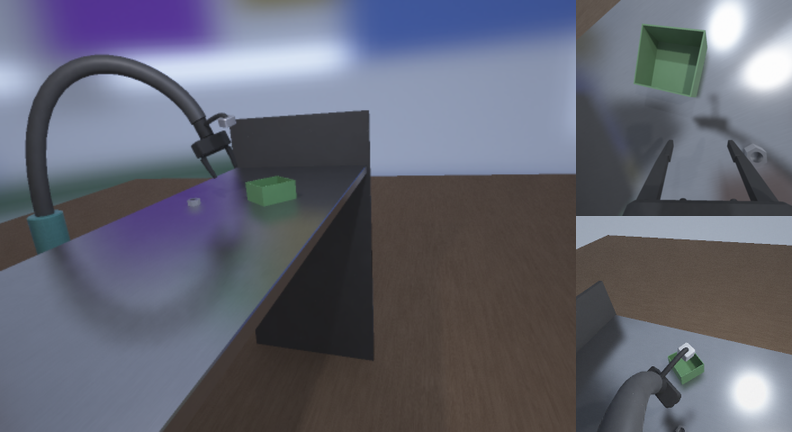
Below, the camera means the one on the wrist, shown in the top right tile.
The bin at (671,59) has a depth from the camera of 22.1 centimetres.
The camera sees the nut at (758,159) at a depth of 18.8 centimetres.
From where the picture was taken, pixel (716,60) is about 19.9 centimetres away.
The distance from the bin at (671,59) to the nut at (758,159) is 26.2 centimetres.
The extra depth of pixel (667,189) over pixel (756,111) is 7.0 centimetres.
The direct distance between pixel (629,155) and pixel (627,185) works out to 8.9 centimetres.
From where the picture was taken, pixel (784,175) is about 18.4 centimetres away.
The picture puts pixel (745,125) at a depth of 19.5 centimetres.
